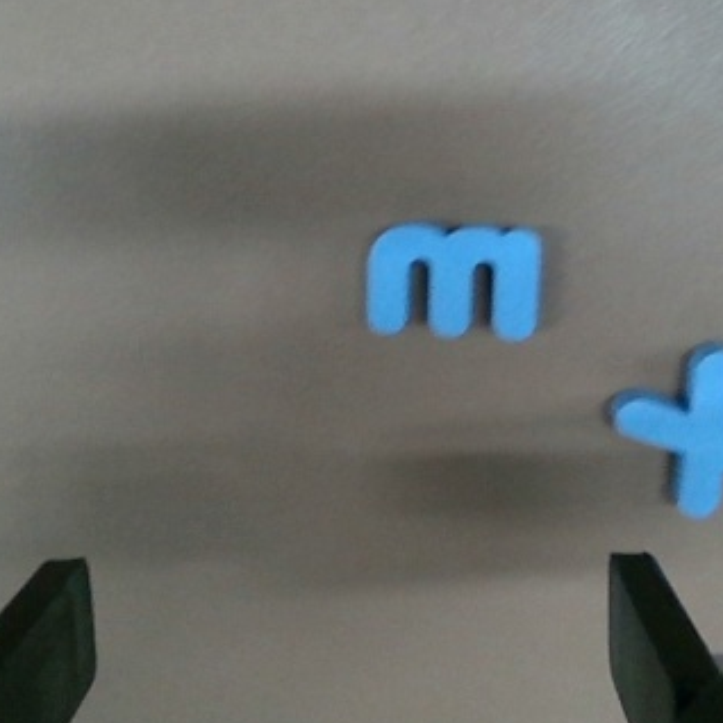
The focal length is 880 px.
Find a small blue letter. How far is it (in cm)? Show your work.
Pixel: (453, 255)
Opposite edges: (366, 278), (539, 285)
Size in the image = sqrt((539 - 366)^2 + (285 - 278)^2) = 173 px
True size ≈ 3.7 cm
Depth = focal length * true size / size in the image = 880 * 3.7 / 173 = 18.8 cm
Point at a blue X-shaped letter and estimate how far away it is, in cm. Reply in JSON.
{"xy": [694, 426], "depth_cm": 19.0}
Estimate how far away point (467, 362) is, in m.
0.197
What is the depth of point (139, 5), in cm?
19.0
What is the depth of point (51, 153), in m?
0.197
